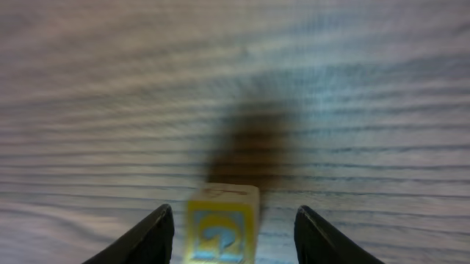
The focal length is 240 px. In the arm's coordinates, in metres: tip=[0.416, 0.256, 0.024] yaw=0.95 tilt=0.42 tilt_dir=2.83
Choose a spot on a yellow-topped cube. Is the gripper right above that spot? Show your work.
Yellow-topped cube: at (224, 204)
Spot straight below the gripper: (232, 217)
Gap right in the image ≈ -0.003 m
Gap up in the image ≈ 0.004 m
Image right, in the arm's axes = (cos(yaw), sin(yaw)) = (cos(0.95), sin(0.95)) = (0.582, 0.813)
Image up, in the arm's axes = (-sin(yaw), cos(yaw)) = (-0.813, 0.582)
Move = gap right · image right + gap up · image up = -0.003 · (0.582, 0.813) + 0.004 · (-0.813, 0.582) = (-0.005, 0.000) m
New position = tip + move = (0.416, 0.256) + (-0.005, 0.000) = (0.411, 0.256) m
Length of the move = √((-0.005)² + 0.000²) = 0.005 m
Lined up (within 0.02 m)? 0.005 < 0.02, so yes
